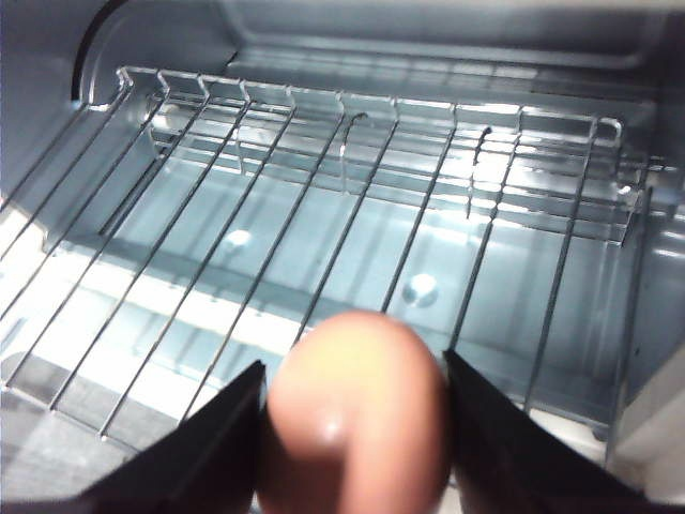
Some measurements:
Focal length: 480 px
Question: Checking: how far is the egg @ x=355, y=423 from my camera right now? Report lengths in centimetres.
Answer: 9.3 cm.

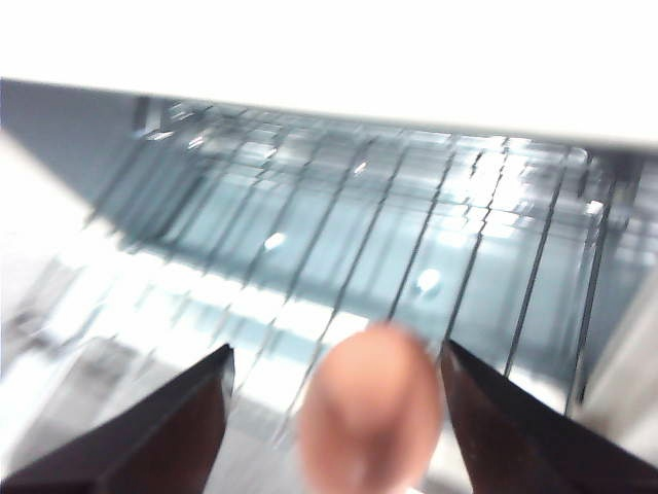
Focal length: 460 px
Question: Checking: how far is the egg @ x=370, y=407 from my camera right now? Report lengths in centimetres.
Answer: 12.7 cm.

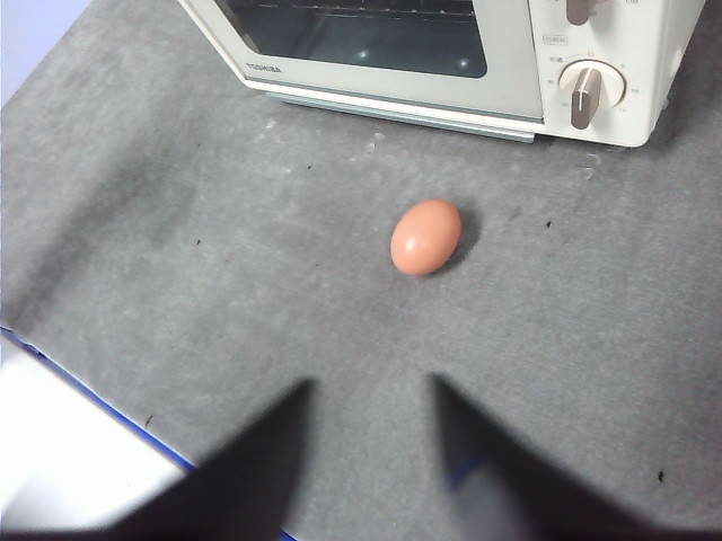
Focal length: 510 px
Question: Checking: how far is the spot at x=196, y=83 from my camera right now? Report lengths in centimetres.
Answer: 57.5 cm.

